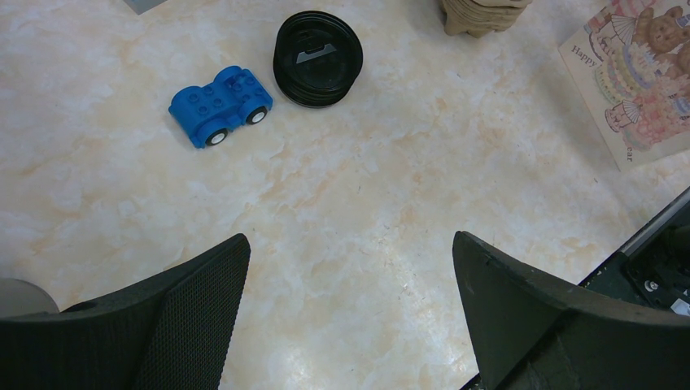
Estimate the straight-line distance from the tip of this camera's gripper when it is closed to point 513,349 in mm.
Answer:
74

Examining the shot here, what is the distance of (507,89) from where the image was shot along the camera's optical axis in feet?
1.602

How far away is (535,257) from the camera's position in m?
0.419

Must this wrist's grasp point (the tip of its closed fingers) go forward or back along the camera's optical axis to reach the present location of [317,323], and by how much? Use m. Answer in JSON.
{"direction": "forward", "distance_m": 0.191}

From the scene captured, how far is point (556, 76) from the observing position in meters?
0.520

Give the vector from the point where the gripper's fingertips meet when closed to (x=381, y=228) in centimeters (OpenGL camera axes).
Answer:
(3.3, -1.7, -23.6)

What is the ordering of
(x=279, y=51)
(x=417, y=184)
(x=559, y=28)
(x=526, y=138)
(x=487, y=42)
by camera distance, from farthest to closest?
(x=559, y=28), (x=487, y=42), (x=526, y=138), (x=417, y=184), (x=279, y=51)

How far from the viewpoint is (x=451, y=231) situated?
0.404m

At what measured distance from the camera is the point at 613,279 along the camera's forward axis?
0.433 m

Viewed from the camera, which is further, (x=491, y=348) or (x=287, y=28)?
(x=287, y=28)

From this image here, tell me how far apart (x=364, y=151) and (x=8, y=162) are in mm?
342

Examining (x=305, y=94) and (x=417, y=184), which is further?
(x=417, y=184)

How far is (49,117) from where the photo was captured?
34.0 cm

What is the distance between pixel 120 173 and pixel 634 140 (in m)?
0.622

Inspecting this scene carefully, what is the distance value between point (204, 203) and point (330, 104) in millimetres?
177

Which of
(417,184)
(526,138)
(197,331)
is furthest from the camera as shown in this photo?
(526,138)

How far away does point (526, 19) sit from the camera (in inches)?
21.37

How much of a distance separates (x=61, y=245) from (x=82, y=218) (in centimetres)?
2.8

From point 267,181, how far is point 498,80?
1.149 ft

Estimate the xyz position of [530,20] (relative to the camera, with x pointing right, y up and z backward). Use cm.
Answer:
(28.0, 27.3, -54.4)

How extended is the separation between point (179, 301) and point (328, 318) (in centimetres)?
27.4

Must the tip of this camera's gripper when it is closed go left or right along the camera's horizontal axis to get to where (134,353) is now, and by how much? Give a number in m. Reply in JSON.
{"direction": "left", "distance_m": 0.044}

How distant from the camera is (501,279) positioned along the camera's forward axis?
10.1 cm

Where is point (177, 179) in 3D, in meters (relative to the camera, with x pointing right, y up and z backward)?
(-0.173, 0.016, -0.350)

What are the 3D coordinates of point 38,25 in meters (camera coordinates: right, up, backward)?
(-0.326, 0.177, -0.364)

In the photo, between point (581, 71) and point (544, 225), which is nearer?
point (544, 225)

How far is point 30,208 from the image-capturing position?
313mm
